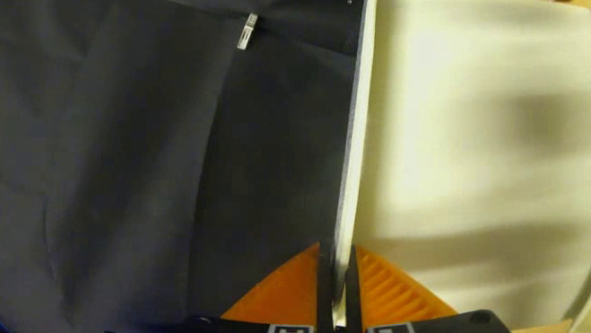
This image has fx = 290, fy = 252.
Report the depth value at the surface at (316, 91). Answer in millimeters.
approx. 789 millimeters

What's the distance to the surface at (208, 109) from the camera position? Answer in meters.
approx. 0.679 meters

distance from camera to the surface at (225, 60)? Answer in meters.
approx. 0.687 meters

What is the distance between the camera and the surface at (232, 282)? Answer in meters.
approx. 0.709 meters

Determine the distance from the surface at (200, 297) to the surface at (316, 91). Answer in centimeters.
approx. 71.9 centimeters

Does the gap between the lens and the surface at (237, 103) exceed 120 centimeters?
no

